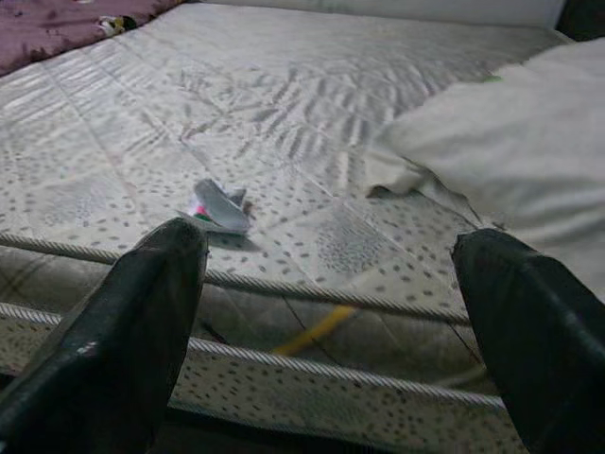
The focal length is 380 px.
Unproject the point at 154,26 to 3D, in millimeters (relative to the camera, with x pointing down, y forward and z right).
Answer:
(-556, 1075, -410)

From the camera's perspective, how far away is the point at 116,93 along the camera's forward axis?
0.669 meters

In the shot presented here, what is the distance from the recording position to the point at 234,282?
0.331m

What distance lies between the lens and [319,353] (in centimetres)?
33.2

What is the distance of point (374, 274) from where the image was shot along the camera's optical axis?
1.123ft

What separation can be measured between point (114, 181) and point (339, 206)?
263 millimetres

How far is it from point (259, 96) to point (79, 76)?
35.9 cm

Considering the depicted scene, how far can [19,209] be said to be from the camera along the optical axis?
15.84 inches

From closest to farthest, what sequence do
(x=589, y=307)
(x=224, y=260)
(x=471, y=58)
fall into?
(x=589, y=307) < (x=224, y=260) < (x=471, y=58)

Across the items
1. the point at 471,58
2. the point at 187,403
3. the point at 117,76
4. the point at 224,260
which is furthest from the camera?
the point at 471,58

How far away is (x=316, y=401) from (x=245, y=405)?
82 millimetres

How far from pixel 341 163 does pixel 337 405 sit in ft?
0.934

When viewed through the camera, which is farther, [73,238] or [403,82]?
[403,82]

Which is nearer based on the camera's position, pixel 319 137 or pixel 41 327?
pixel 41 327

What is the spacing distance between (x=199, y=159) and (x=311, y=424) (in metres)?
0.338

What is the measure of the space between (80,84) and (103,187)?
1.246 ft

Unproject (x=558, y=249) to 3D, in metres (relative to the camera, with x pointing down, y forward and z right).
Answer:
(0.020, 0.318, 0.213)

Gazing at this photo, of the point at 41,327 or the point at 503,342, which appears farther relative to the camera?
the point at 41,327

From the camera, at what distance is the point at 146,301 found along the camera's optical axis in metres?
0.064

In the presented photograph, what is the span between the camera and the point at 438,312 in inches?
12.25

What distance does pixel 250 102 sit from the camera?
654 millimetres

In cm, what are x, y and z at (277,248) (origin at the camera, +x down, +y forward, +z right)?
(2.2, 36.5, -2.2)

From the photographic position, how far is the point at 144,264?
0.069 metres
